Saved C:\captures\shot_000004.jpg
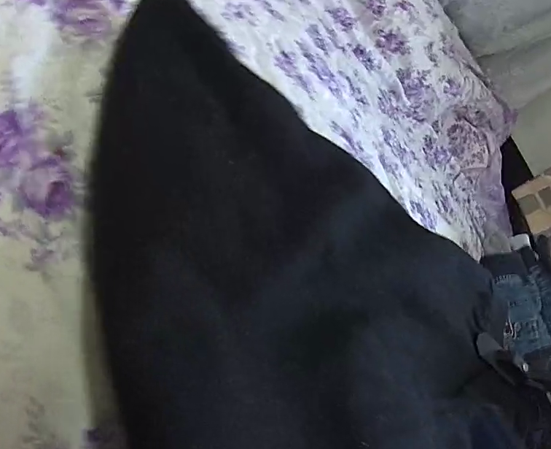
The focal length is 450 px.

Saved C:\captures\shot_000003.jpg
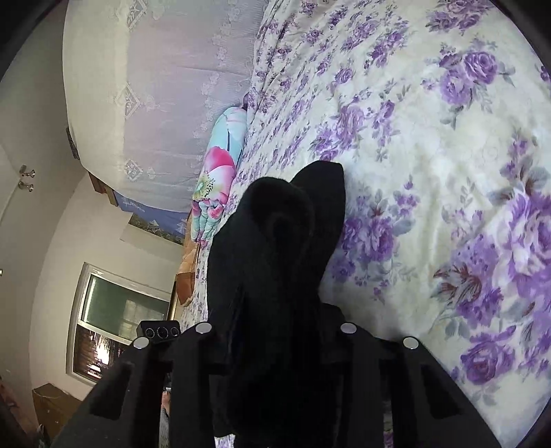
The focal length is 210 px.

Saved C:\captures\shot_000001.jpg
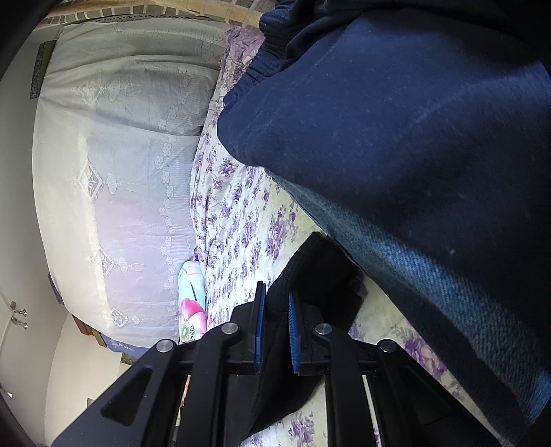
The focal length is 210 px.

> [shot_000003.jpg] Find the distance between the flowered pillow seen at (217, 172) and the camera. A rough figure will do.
57 centimetres.
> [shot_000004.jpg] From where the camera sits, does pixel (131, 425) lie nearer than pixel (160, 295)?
Yes.
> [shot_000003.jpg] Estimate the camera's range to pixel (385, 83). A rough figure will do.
10 centimetres.
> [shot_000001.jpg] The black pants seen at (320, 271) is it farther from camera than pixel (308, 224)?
No.
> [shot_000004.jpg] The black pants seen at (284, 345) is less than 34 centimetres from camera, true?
Yes.
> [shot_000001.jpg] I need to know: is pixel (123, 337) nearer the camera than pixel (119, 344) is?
Yes.
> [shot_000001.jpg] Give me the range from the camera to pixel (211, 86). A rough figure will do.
57 centimetres.
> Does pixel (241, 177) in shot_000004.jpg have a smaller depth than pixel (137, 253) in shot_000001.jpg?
Yes.
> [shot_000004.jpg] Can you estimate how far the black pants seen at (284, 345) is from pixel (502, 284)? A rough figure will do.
49 centimetres.
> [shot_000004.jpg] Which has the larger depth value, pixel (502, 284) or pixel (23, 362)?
Pixel (502, 284).
